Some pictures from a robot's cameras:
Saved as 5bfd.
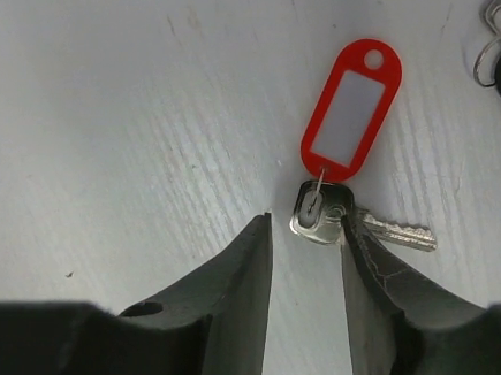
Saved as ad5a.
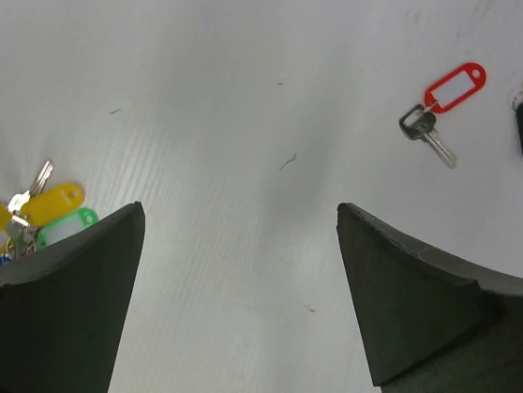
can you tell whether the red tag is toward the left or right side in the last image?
right
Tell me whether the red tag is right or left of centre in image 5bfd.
right
